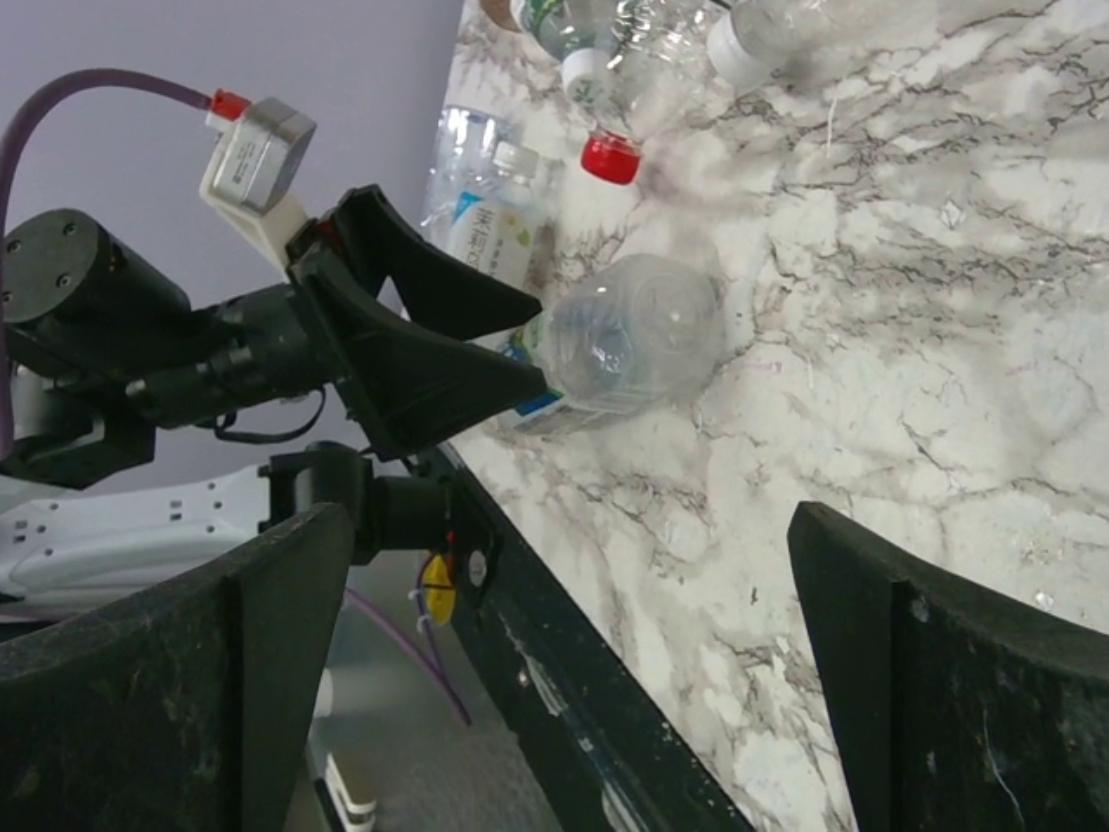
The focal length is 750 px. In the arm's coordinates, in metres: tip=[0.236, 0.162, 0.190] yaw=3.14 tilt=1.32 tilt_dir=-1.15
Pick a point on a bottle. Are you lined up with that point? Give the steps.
Bottle: pixel (622, 345)
Where the gripper would land if lowered straight down: (1038, 533)
Offset right in the picture ~ -0.163 m
Offset up in the picture ~ 0.100 m
Picture right, in the arm's axes = (cos(yaw), sin(yaw)) = (cos(3.14), sin(3.14)) = (-1.000, 0.002)
Picture up, in the arm's axes = (-sin(yaw), cos(yaw)) = (-0.002, -1.000)
Move = offset right * picture right + offset up * picture up = -0.163 * (-1.000, 0.002) + 0.100 * (-0.002, -1.000) = (0.163, -0.100) m
New position = tip + move = (0.236, 0.162) + (0.163, -0.100) = (0.399, 0.062) m
Distance to move = sqrt(0.163**2 + (-0.100)**2) = 0.191 m
Lined up (within 0.02 m)? 0.191 >= 0.02, so no
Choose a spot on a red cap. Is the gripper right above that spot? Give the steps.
Red cap: pixel (612, 156)
Where the gripper would land if lowered straight down: (1038, 533)
Offset right in the picture ~ -0.179 m
Offset up in the picture ~ 0.214 m
Picture right, in the arm's axes = (cos(yaw), sin(yaw)) = (cos(3.14), sin(3.14)) = (-1.000, 0.002)
Picture up, in the arm's axes = (-sin(yaw), cos(yaw)) = (-0.002, -1.000)
Move = offset right * picture right + offset up * picture up = -0.179 * (-1.000, 0.002) + 0.214 * (-0.002, -1.000) = (0.179, -0.214) m
New position = tip + move = (0.236, 0.162) + (0.179, -0.214) = (0.415, -0.052) m
Distance to move = sqrt(0.179**2 + (-0.214)**2) = 0.279 m
Lined up (within 0.02 m)? 0.279 >= 0.02, so no
